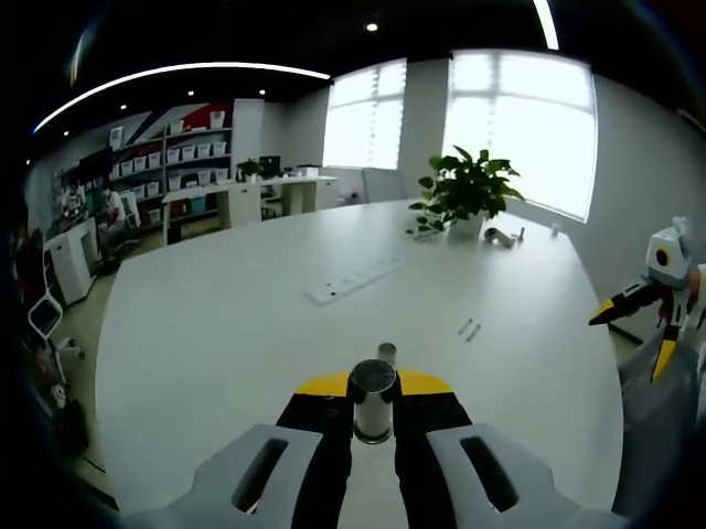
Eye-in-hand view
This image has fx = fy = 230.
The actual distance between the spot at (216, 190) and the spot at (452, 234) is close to 247.7 cm.
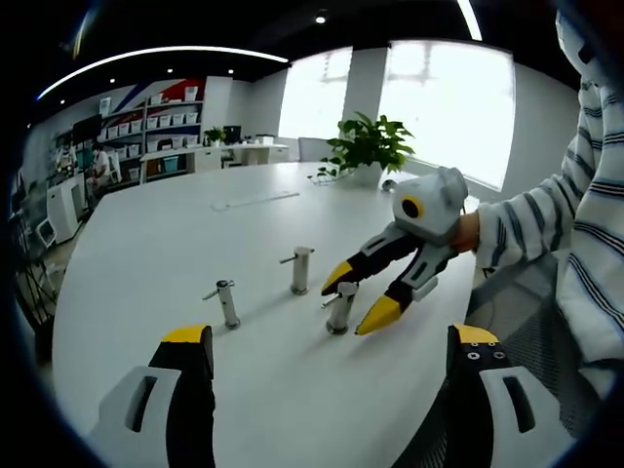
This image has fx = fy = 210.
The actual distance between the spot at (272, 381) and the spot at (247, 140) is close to 387.5 cm.
